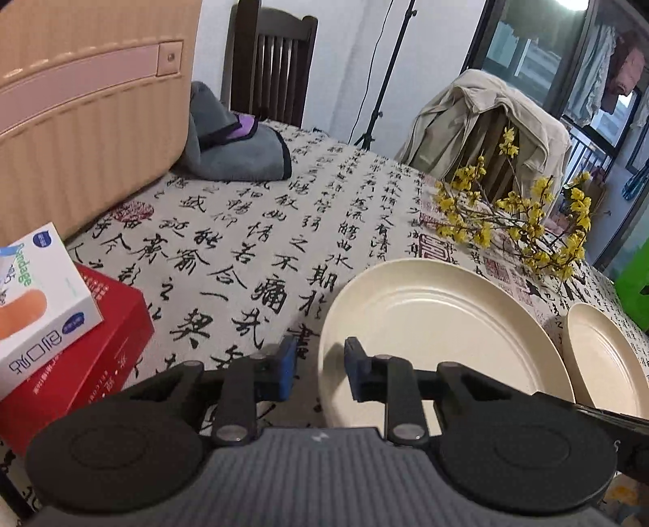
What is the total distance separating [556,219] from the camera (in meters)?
2.85

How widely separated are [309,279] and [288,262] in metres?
0.02

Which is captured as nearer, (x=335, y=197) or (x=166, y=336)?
(x=166, y=336)

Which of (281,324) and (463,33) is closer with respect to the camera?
(281,324)

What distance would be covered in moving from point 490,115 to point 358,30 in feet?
2.91

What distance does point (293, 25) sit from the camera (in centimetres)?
62.5

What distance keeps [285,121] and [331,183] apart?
0.63m

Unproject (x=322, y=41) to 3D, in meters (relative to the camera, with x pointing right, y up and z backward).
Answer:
(0.004, 0.882, -0.923)

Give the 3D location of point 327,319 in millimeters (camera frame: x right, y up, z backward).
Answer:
(3, -26, -161)

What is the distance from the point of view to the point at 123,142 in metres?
0.18

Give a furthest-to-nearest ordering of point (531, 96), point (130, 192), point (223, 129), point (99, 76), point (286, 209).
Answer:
point (531, 96) → point (223, 129) → point (286, 209) → point (130, 192) → point (99, 76)

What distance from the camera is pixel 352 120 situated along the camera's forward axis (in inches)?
59.68

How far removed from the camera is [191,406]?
0.07 m

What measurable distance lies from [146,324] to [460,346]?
20.9 cm

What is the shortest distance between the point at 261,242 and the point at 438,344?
0.516 ft

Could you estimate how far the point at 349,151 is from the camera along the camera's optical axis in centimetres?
43.9

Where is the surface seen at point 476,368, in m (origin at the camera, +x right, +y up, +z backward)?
(0.110, -0.070, -0.188)

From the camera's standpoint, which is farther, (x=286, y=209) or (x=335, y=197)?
(x=335, y=197)

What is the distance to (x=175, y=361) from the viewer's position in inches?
5.88

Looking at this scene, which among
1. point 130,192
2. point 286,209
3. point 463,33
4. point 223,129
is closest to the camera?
point 130,192

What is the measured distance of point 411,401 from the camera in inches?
2.88

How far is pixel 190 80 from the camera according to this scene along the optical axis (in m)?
0.22

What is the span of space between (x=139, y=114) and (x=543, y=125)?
116.6 cm
